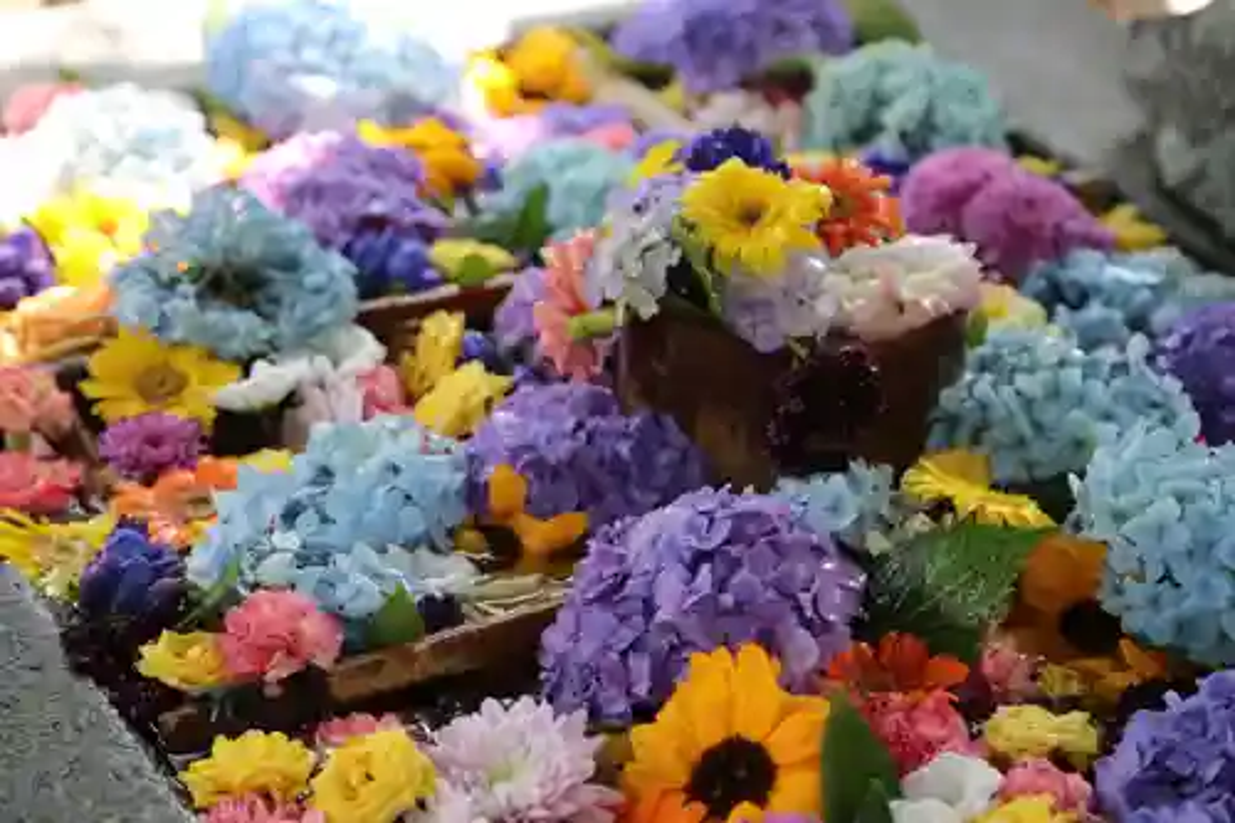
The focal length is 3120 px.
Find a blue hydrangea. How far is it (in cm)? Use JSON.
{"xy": [339, 517], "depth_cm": 145.4}
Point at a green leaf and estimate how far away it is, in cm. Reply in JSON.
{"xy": [949, 586], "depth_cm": 139.5}
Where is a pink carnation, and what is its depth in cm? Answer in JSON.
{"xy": [277, 636], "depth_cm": 138.8}
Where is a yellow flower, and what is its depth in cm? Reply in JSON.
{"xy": [154, 379], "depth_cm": 162.5}
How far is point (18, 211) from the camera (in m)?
1.787
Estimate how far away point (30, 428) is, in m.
1.596
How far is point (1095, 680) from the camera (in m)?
1.414
